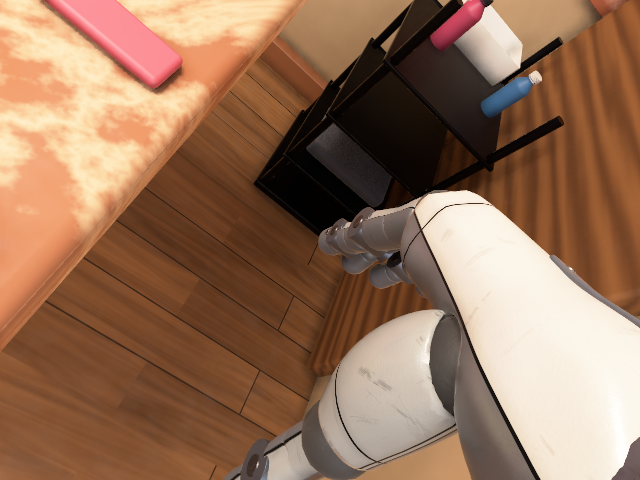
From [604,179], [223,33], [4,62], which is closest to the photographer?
[4,62]

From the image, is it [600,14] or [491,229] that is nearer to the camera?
[491,229]

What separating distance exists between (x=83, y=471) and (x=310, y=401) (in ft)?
1.80

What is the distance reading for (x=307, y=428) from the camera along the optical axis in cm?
12.2

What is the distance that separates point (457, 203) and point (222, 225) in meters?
1.14

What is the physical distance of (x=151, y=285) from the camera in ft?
3.43

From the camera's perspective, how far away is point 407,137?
1.21 m

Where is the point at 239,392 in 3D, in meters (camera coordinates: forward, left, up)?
(1.082, 0.200, -0.380)

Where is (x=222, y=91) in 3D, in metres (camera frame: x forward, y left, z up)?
(0.276, 0.062, 0.094)

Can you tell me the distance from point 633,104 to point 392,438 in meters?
0.99

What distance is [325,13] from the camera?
4.610 feet

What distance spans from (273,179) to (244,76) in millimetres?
402

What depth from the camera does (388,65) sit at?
902 mm

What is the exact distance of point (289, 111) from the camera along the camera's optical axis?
1.54 m

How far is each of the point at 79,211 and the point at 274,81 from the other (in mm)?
1471

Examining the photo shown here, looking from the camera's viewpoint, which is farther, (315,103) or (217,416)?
(315,103)

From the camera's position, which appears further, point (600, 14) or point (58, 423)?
point (600, 14)

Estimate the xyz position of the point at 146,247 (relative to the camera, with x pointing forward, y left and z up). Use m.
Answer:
(1.072, 0.428, -0.018)

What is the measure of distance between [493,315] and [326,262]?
131.3 centimetres

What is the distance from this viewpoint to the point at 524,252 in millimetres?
102

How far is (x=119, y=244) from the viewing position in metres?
1.04

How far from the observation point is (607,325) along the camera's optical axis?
76mm

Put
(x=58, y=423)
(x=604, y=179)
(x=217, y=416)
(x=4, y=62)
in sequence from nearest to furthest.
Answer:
(x=4, y=62) → (x=604, y=179) → (x=58, y=423) → (x=217, y=416)
